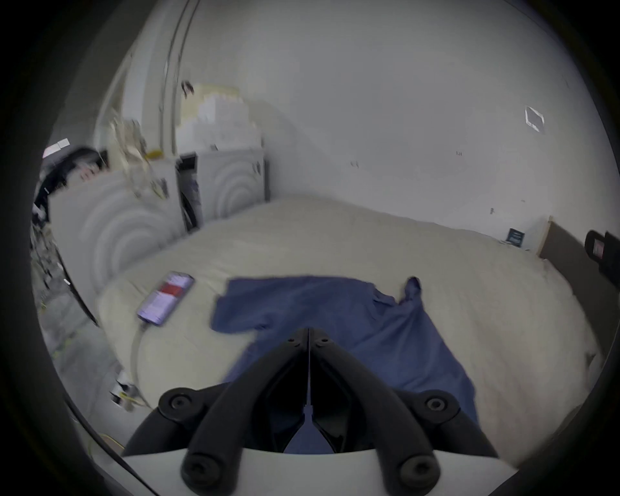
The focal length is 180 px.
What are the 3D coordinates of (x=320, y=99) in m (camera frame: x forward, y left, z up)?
(0.897, -0.062, 0.928)

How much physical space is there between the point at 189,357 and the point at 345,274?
38.2 centimetres

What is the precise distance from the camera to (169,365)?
0.196 m

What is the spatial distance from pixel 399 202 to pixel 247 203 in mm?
961

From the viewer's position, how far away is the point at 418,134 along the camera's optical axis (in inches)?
31.69

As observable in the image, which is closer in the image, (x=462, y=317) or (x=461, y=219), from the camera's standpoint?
(x=462, y=317)

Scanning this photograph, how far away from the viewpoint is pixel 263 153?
3.673 ft

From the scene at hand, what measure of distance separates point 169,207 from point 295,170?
2.792 feet

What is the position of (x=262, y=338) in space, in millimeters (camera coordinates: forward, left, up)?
(269, 79, -146)

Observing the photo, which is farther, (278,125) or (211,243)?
(278,125)

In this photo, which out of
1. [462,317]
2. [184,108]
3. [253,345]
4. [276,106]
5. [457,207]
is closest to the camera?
[253,345]

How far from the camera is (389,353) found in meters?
0.256

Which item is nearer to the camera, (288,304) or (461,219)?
(288,304)

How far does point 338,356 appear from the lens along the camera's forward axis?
0.247 feet

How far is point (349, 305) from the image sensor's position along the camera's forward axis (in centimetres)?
34.3

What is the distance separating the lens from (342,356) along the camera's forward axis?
75 millimetres

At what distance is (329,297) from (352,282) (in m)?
0.073

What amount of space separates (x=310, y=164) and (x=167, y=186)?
0.865 meters

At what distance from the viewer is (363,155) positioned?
0.987m

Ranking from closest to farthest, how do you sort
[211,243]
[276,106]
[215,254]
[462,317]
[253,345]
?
[253,345], [462,317], [215,254], [211,243], [276,106]

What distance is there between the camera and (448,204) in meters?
0.914

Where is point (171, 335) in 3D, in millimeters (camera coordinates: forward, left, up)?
(244, 251, -157)

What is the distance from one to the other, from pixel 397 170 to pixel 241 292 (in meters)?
1.056
